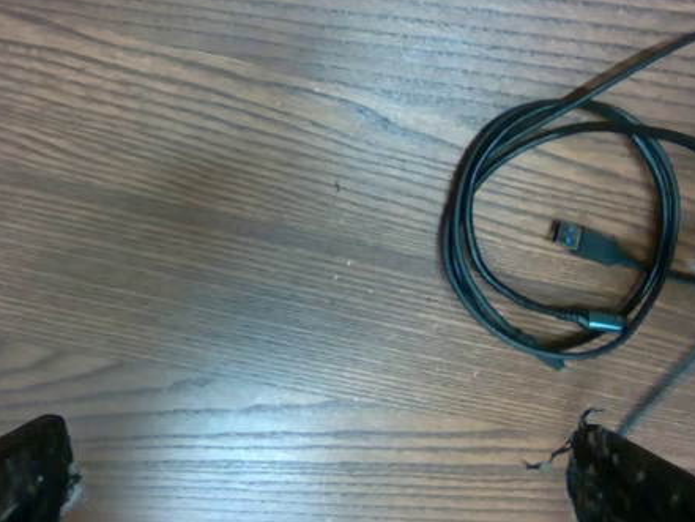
Prompt: Quick one: the spot at (x=460, y=396) or the spot at (x=161, y=204), which is farther out from the camera?
Response: The spot at (x=460, y=396)

Prompt: What's the range from the camera to the spot at (x=412, y=248)? Roughly is fine. Say it as you would aloud.
Response: Two hundred seventy-two millimetres

Prompt: Depth estimate for the spot at (x=427, y=290), please. Roughly is fine. Say it as you would aloud.
Response: Two hundred seventy-eight millimetres

